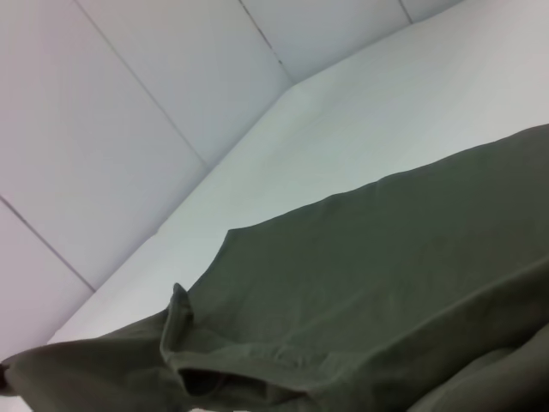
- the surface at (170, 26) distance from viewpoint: 120 cm
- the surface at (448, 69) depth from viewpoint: 78 cm
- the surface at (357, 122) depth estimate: 84 cm
